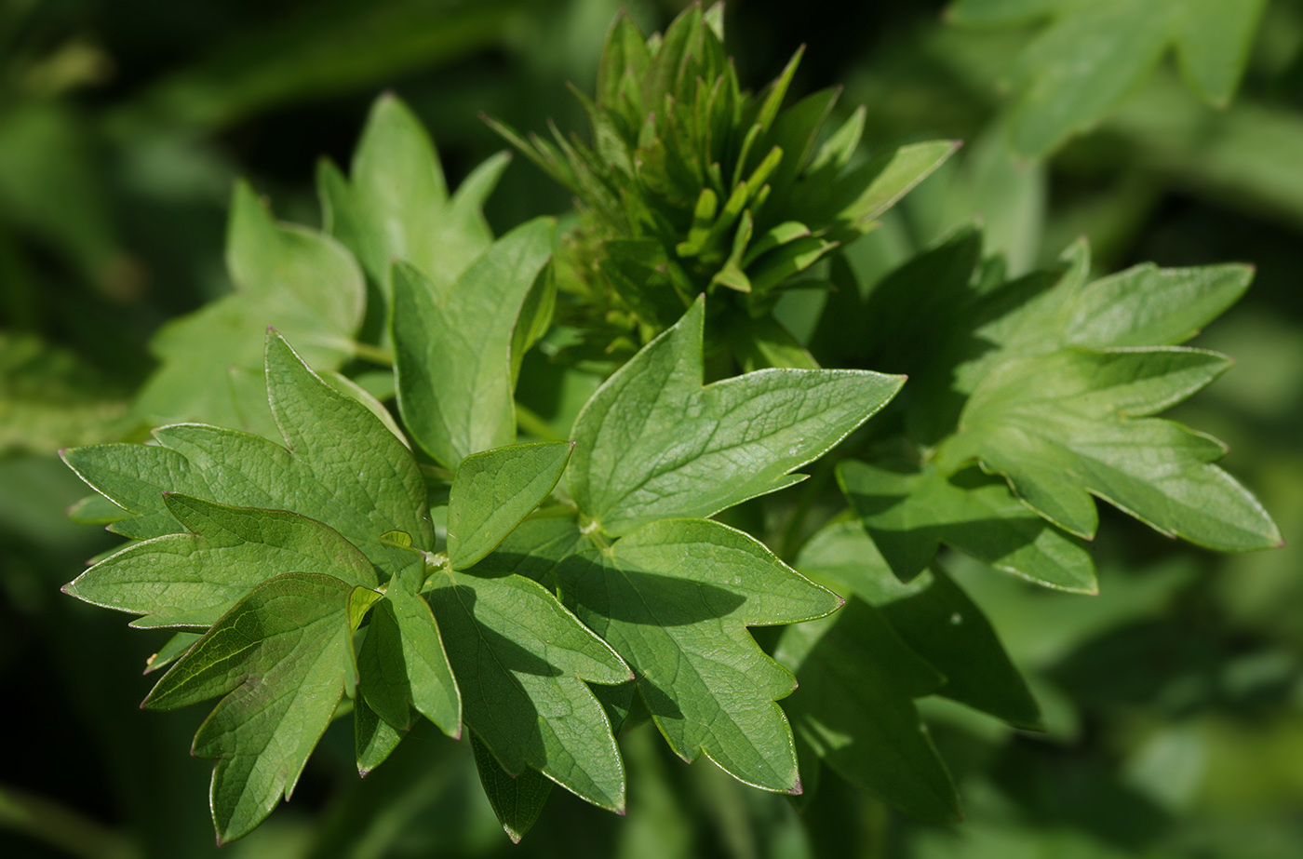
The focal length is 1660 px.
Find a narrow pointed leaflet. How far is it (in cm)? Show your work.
Position in the image: (273, 474)
Edge pixels: (64, 458), (419, 468)
Apparent span = √((419 − 64)² + (468 − 458)²) = 355 px
Physical span ≈ 3.9 cm
Distance = focal length × physical span / apparent span = 1660 × 3.9 / 355 = 18.2 cm
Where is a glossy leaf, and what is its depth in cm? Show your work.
Position in the image: (705, 432)
Edge pixels: (572, 463), (901, 382)
Apparent span = √((901 − 572)² + (463 − 382)²) = 339 px
Physical span ≈ 3.8 cm
Distance = focal length × physical span / apparent span = 1660 × 3.8 / 339 = 18.6 cm
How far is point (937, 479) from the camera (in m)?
0.202
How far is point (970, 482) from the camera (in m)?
0.201
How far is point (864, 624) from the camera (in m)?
0.201
